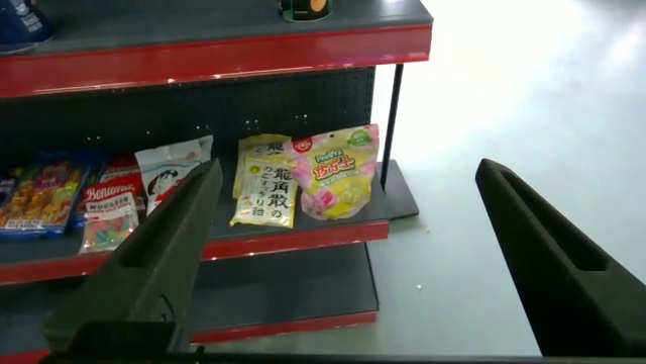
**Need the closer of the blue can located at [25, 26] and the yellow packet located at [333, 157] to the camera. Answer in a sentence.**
The blue can is closer to the camera.

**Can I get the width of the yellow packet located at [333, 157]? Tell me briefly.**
14.9 cm or so.

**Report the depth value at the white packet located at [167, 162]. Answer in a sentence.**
Its depth is about 74.7 cm.

